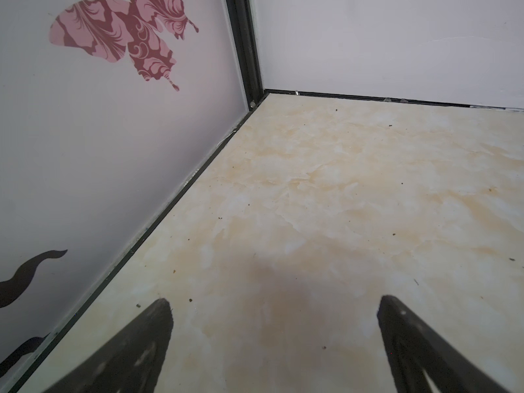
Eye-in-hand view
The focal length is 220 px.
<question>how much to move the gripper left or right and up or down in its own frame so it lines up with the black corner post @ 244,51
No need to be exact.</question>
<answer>left: 2 inches; up: 5 inches</answer>
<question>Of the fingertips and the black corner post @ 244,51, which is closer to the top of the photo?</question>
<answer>the black corner post @ 244,51</answer>
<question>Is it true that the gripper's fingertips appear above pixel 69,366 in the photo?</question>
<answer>yes</answer>
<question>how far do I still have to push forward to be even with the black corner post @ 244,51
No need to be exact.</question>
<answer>17 inches</answer>
